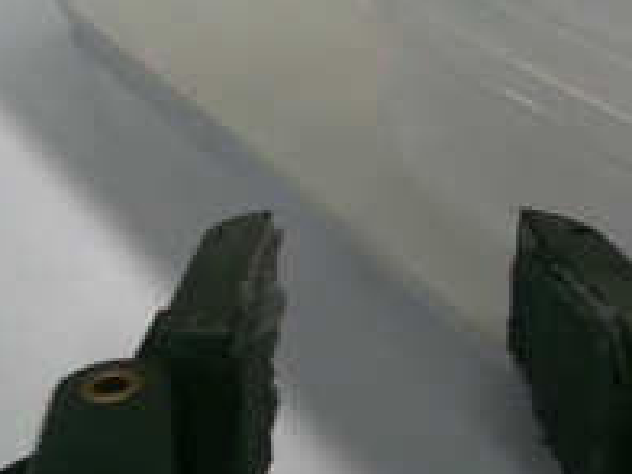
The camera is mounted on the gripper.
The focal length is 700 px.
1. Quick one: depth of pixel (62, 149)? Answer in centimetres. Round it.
23 centimetres
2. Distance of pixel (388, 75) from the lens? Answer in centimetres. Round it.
21 centimetres
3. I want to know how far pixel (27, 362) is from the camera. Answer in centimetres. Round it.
19 centimetres
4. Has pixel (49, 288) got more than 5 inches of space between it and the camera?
yes
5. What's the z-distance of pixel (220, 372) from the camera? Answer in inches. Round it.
3 inches
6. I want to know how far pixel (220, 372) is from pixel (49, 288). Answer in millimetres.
142 millimetres
